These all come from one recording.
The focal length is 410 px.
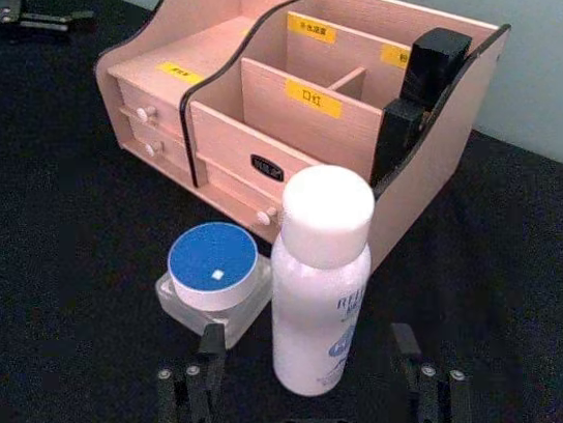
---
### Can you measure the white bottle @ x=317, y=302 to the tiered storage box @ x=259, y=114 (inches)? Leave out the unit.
8.6

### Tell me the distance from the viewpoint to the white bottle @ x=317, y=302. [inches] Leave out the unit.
6.6

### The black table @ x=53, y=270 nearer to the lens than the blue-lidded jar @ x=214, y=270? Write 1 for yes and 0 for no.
0

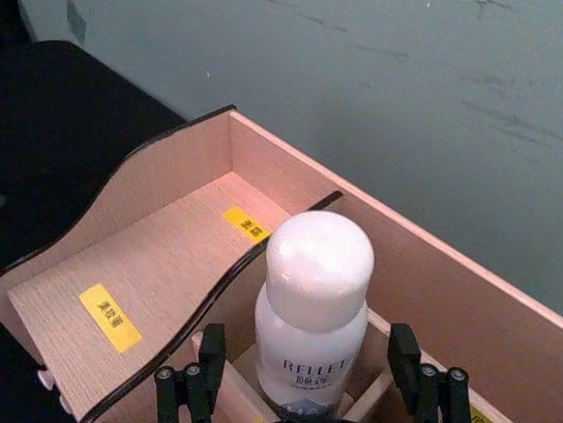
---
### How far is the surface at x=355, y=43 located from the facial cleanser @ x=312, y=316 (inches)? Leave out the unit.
9.3

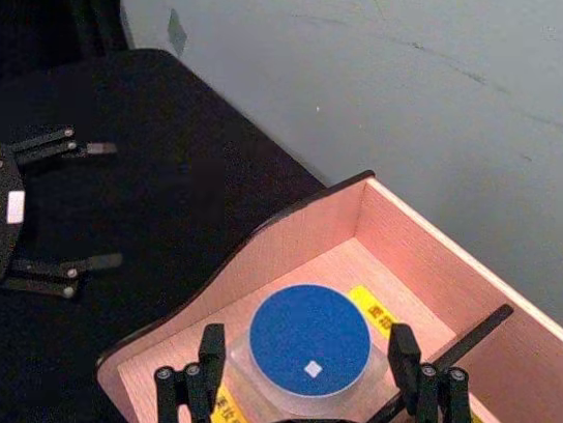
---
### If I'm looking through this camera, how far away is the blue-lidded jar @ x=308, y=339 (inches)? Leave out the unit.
6.8

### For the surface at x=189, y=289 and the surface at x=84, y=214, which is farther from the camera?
surface at x=84, y=214

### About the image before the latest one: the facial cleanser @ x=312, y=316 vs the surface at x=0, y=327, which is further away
surface at x=0, y=327

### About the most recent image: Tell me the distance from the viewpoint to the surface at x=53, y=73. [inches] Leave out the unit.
24.4

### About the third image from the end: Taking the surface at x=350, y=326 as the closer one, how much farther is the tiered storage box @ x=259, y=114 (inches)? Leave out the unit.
6.1

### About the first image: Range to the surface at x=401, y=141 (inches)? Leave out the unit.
9.5

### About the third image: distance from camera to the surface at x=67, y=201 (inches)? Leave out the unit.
16.8

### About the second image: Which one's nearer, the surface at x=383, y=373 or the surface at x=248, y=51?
surface at x=383, y=373

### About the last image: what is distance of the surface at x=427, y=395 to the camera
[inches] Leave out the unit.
5.1

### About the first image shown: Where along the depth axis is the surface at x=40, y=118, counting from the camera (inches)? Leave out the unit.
17.7

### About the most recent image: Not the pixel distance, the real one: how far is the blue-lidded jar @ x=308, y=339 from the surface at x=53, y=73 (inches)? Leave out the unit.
24.9

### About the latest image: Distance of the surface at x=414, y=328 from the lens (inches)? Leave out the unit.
9.5

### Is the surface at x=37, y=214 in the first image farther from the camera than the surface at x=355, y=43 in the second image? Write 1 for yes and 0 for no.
1

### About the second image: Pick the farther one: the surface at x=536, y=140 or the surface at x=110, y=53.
surface at x=110, y=53

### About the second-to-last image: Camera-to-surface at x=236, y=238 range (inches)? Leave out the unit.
10.9

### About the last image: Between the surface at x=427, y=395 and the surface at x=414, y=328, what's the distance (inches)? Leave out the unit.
4.6

